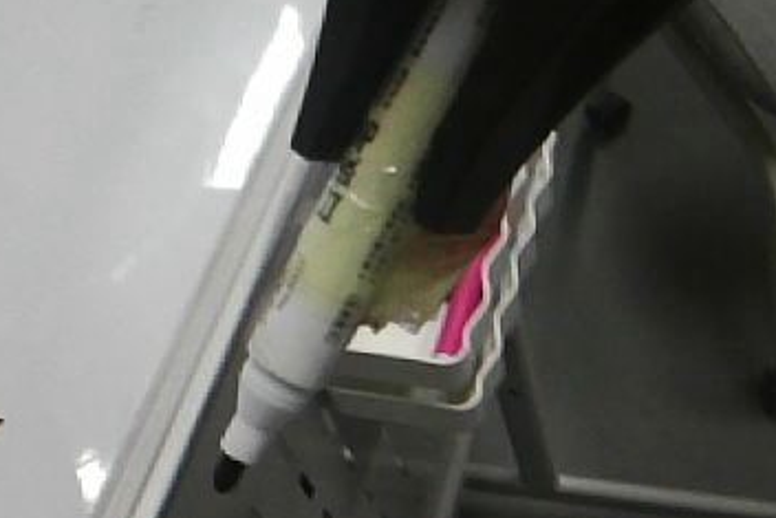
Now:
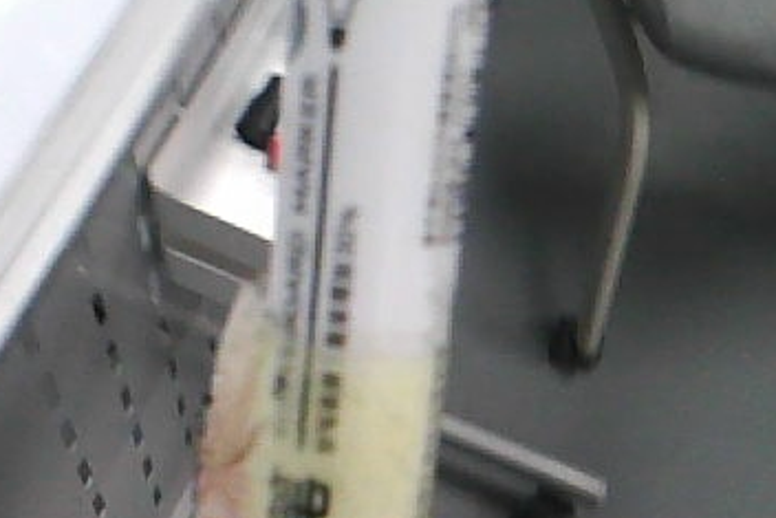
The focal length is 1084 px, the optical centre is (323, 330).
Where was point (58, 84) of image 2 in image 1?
[185, 276]
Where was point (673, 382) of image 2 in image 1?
out of view
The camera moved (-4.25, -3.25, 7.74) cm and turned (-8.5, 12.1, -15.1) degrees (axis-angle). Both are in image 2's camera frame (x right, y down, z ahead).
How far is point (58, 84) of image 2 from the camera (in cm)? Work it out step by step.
Match in image 1: (185, 276)
Lens distortion: small
With the camera's turn undone = (185, 276) rotated by (8.5, -12.1, 15.1) degrees = (-18, 38)
Shift in x = -18 − 58 = -76 px
Pixels from centre = -18 − 323 = -341 px
Depth = (focal length × move right − pixels from centre × move ahead) / shift = (1084 × (-4.25) − (-341) × 7.74) / (-76) = (-4607 − (-2639.34)) / (-76) = -1967.66 / (-76) = 25.9 cm
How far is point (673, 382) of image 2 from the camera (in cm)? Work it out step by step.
Match in image 1: out of view, so can't triangulate
Estimated depth ≈ 123.0 cm
